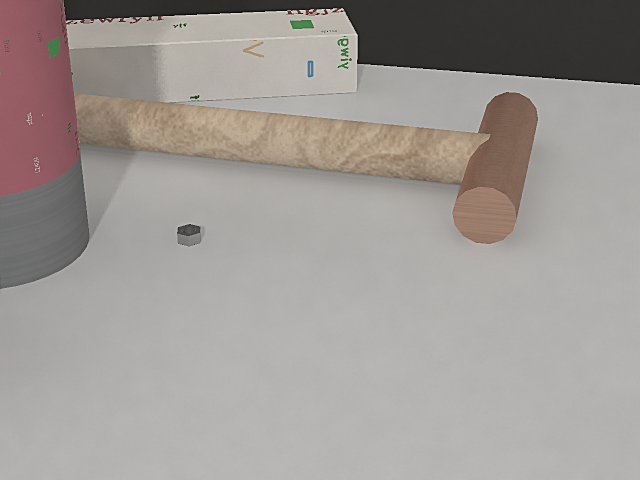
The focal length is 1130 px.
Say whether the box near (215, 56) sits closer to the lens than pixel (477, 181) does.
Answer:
no
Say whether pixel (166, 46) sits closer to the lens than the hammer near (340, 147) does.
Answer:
no
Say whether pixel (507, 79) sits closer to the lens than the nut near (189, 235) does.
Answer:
no
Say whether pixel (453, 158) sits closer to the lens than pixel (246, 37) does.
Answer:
yes
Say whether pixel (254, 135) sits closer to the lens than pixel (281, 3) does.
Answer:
yes
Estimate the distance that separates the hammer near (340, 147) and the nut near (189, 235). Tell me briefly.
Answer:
Close to 0.090 metres.
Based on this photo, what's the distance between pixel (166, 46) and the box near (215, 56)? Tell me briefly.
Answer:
Close to 0.027 metres.
